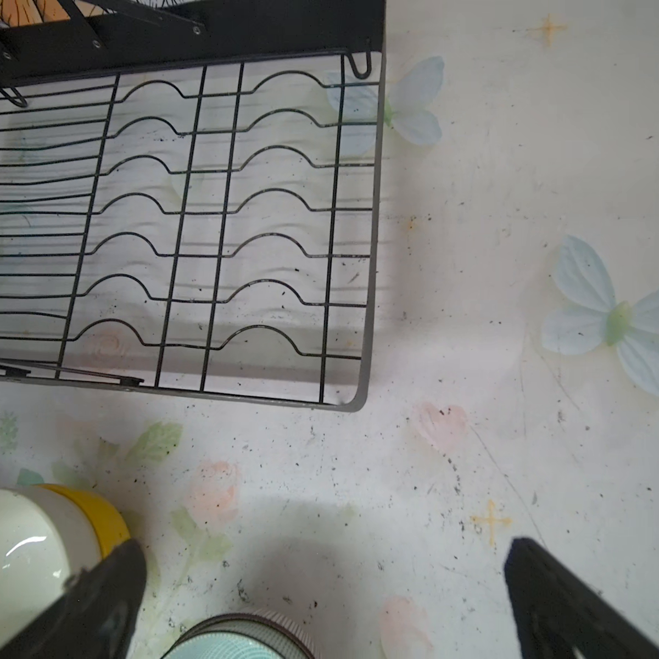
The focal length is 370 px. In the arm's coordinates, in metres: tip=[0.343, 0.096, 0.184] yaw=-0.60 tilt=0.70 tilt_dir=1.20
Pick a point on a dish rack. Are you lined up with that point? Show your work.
Dish rack: at (126, 225)
Going straight down, the gripper lands at: (369, 477)
Offset right in the image ≈ -0.212 m
Offset up in the image ≈ 0.202 m
Image right, in the arm's axes = (cos(yaw), sin(yaw)) = (cos(-0.60), sin(-0.60)) = (0.825, -0.565)
Image up, in the arm's axes = (-sin(yaw), cos(yaw)) = (0.565, 0.825)
Move = offset right * image right + offset up * image up = -0.212 * (0.825, -0.565) + 0.202 * (0.565, 0.825) = (-0.061, 0.286) m
New position = tip + move = (0.343, 0.096) + (-0.061, 0.286) = (0.282, 0.382) m
Distance to move = sqrt((-0.061)^2 + 0.286^2) = 0.292 m
Lined up (within 0.02 m)? 0.292 >= 0.02, so no
